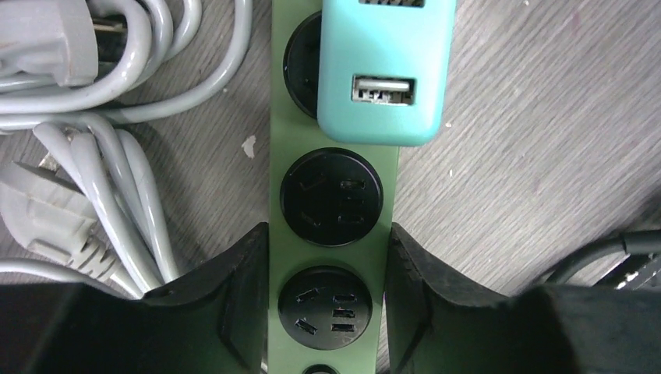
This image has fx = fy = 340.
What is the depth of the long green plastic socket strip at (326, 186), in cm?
12.1
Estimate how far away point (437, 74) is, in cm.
6.5
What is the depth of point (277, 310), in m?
0.131
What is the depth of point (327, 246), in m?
0.121
